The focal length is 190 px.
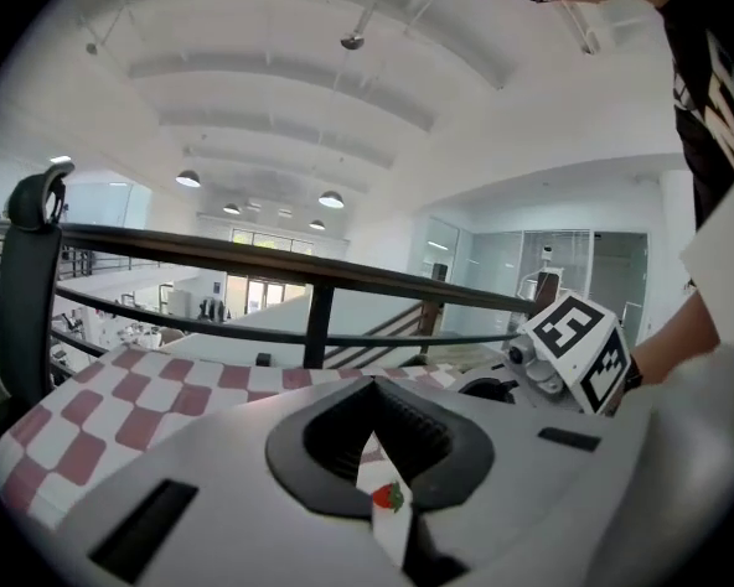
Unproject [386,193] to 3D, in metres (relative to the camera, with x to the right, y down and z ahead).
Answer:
(0.480, -2.543, 4.392)

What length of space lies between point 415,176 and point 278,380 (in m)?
3.955

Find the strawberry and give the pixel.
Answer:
(391,497)

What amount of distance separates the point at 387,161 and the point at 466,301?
15.711ft

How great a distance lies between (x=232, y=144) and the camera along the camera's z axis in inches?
140.48

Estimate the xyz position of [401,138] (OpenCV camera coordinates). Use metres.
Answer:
(0.703, -3.293, 3.218)

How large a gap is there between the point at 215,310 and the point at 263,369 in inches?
368.37

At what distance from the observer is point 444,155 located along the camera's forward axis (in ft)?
8.141

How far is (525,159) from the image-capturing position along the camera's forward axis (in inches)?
51.41

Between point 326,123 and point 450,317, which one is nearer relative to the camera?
point 326,123

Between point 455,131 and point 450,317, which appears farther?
point 450,317

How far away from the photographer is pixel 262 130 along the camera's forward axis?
9.968 feet

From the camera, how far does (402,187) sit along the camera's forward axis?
369.3 centimetres

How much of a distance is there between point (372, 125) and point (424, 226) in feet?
7.759

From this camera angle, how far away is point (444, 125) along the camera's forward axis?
242.6 centimetres

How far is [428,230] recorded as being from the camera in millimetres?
3732

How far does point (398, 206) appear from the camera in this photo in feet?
12.493

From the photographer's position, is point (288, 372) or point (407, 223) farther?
point (407, 223)
